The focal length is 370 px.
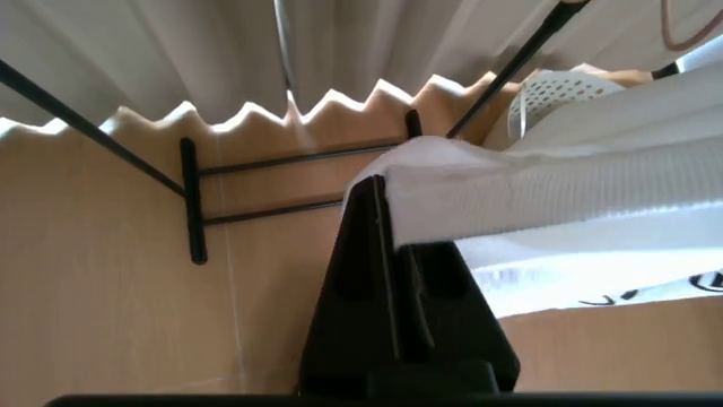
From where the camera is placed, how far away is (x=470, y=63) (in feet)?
3.857

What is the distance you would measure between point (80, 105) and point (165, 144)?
24.1 cm

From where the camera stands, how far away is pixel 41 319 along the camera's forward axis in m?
1.049

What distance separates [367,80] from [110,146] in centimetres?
70.6

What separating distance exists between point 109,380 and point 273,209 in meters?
0.662

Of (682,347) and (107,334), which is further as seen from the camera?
(682,347)

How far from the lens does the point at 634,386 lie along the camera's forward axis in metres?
1.171

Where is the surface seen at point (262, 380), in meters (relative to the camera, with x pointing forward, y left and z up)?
(1.067, 0.276, -0.515)

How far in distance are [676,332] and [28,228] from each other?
6.918 ft

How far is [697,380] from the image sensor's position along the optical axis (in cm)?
120.4

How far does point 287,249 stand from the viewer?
45.89 inches

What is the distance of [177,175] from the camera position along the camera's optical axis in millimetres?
1183

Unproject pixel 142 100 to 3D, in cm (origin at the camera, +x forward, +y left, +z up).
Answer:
(106.4, 62.3, 29.9)

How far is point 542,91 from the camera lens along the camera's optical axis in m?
1.106

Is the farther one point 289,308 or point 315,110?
point 315,110

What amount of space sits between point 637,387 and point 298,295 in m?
1.125

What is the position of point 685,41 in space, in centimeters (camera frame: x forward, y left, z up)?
(119.4, -106.8, 52.8)

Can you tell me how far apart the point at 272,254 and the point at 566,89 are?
3.382ft

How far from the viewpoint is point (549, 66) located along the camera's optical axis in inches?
49.90

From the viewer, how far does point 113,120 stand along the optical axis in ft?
3.967

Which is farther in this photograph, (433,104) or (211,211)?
(433,104)
